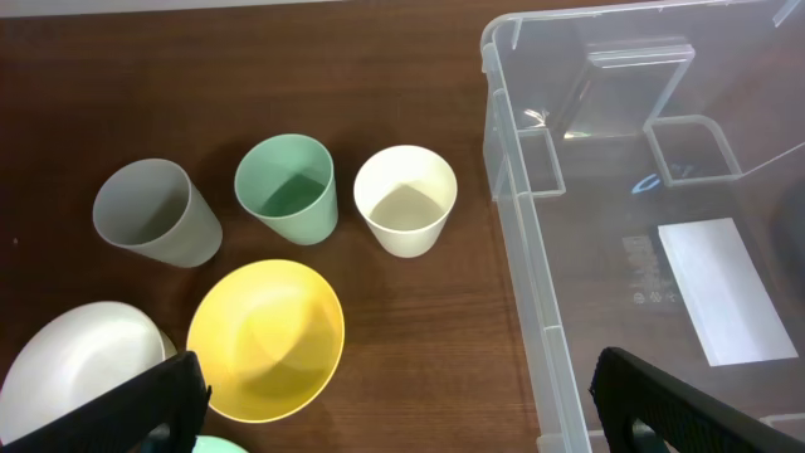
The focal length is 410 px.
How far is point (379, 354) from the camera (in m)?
0.343
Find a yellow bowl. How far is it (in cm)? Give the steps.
Location: (267, 326)
Endpoints: (241, 268), (296, 410)
Span in pixels = √((296 − 241)² + (410 − 268)²) = 152 px
Real span ≈ 11.8 cm
Distance from the camera = focal length × real span ÷ span in pixels = 410 × 11.8 ÷ 152 = 31.8 cm
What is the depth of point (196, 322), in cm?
31.1
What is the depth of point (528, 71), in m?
0.346
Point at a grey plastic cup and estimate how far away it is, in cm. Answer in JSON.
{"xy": [155, 220], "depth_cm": 36.0}
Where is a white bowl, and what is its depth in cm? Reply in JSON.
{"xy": [102, 344], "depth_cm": 33.9}
